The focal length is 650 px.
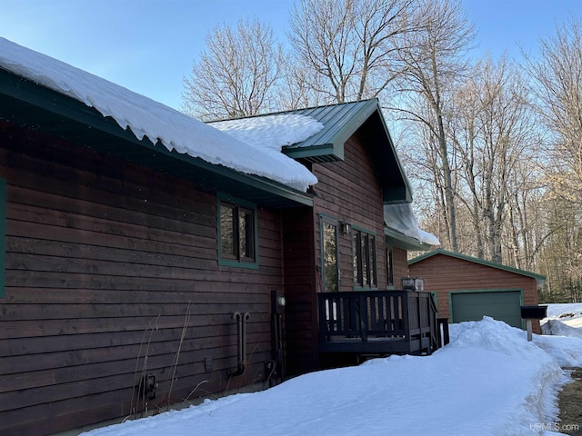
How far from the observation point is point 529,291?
23469 millimetres

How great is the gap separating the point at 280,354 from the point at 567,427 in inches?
189

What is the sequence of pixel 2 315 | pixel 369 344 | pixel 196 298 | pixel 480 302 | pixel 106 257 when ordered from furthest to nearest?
pixel 480 302 > pixel 369 344 > pixel 196 298 > pixel 106 257 > pixel 2 315

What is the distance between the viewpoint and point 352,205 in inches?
522

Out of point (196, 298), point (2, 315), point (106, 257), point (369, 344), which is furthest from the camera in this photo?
point (369, 344)

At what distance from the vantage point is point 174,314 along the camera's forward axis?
7941 mm

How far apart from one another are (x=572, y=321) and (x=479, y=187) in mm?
8951

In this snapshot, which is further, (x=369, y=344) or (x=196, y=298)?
(x=369, y=344)

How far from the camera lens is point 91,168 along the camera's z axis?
6719mm

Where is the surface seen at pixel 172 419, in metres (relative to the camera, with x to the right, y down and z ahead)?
(-1.14, 1.94, 6.20)

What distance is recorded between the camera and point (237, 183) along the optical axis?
887 cm

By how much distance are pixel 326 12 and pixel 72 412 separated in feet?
87.9

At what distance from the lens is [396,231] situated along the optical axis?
17.1m

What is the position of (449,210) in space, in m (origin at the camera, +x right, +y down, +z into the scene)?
(8.04, -0.39, 32.69)

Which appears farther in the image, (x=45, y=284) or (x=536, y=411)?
(x=536, y=411)

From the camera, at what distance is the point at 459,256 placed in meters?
24.3

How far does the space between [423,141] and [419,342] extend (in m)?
23.9

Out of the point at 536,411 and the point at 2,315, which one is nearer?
the point at 2,315

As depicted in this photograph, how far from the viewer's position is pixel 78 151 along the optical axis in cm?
655

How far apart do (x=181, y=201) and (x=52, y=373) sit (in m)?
3.03

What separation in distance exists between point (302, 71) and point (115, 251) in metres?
25.0

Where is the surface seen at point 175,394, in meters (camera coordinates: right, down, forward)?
(-1.41, 2.15, 7.85)

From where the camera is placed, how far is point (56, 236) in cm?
616
